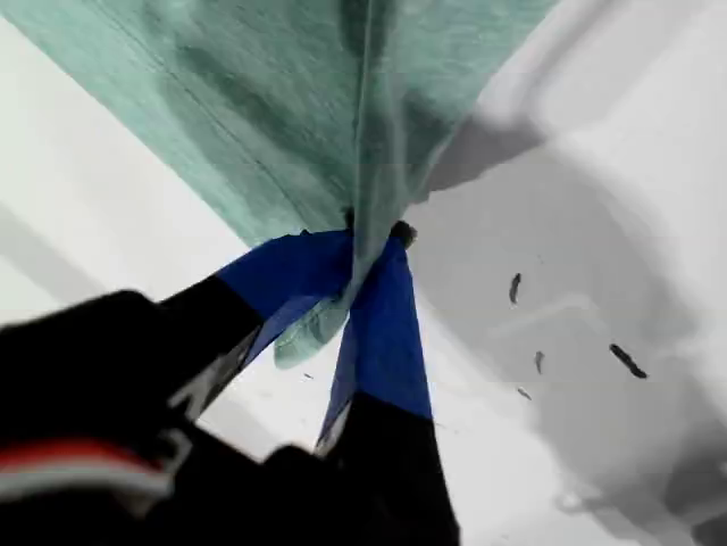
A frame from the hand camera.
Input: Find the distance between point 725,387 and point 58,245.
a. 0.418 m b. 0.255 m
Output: b.
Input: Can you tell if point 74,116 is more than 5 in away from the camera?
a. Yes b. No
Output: a.
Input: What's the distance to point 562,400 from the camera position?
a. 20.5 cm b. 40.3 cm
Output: a.
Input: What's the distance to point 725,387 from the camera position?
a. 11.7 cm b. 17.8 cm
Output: b.
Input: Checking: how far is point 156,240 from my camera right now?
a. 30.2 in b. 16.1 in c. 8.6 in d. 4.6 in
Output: c.
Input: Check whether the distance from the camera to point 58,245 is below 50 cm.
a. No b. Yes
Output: b.
